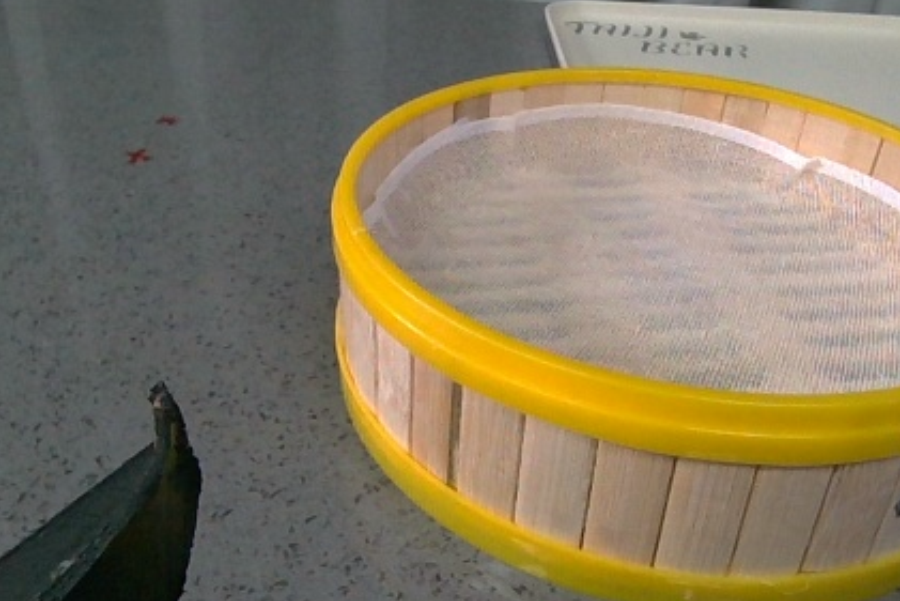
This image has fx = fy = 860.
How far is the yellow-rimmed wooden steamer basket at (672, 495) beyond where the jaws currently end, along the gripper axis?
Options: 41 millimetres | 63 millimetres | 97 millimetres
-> 63 millimetres
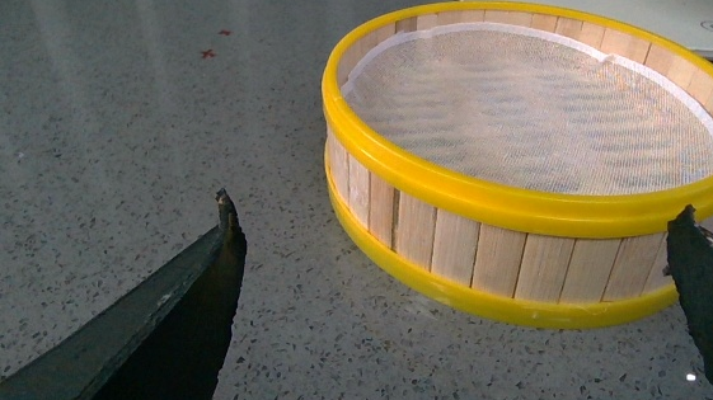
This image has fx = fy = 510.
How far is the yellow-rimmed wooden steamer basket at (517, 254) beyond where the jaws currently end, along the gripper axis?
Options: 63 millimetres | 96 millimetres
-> 63 millimetres
